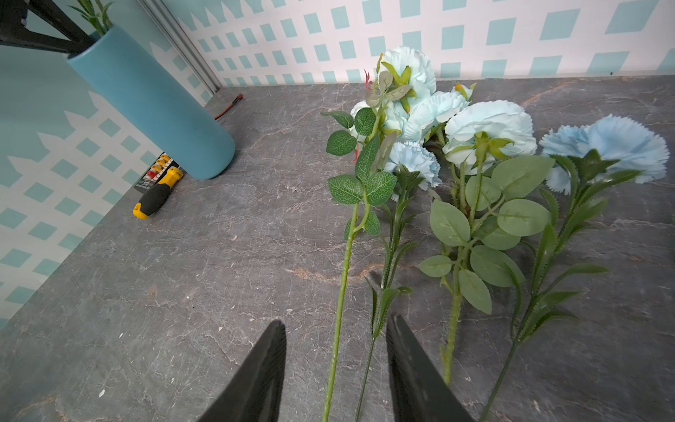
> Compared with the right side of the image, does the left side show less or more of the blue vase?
more
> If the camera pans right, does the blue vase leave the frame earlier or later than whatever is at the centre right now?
earlier
